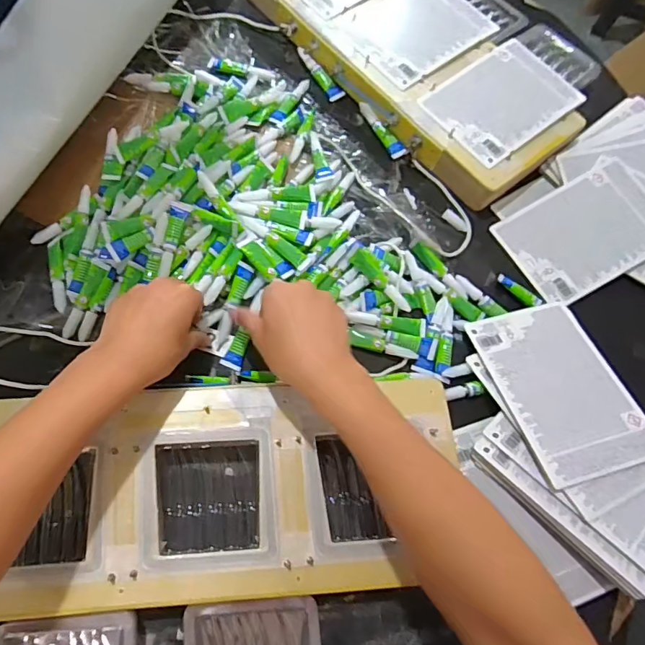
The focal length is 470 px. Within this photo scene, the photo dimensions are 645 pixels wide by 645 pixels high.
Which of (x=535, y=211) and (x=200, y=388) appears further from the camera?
(x=535, y=211)

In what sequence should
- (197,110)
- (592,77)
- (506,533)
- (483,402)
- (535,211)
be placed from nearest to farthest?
(506,533) < (483,402) < (197,110) < (535,211) < (592,77)

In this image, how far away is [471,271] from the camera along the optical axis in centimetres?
54.5

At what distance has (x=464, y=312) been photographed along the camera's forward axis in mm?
514

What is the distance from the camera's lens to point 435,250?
52.7 cm

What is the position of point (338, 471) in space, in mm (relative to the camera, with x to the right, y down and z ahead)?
(10, 129, 404)

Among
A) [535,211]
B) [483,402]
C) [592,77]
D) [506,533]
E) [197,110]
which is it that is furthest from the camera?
[592,77]

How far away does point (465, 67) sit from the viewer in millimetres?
603

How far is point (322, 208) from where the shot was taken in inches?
20.32

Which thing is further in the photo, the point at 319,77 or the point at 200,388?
the point at 319,77

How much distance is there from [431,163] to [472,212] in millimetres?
73

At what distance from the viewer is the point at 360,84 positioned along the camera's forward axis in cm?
59.1

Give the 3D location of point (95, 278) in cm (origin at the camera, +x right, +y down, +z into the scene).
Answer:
(-22.0, -4.2, 43.3)

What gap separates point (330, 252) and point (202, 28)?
0.367 metres

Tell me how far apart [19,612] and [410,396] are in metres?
0.356

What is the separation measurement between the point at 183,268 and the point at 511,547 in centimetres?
35.6

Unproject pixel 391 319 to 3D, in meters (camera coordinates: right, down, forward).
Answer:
(0.063, 0.000, 0.480)

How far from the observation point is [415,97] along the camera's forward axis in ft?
1.904

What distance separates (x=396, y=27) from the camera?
611 mm

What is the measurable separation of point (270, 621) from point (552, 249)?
47.7 centimetres

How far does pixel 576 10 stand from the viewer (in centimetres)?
211.3

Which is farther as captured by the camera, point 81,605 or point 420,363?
point 420,363

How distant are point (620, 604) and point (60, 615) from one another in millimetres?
468
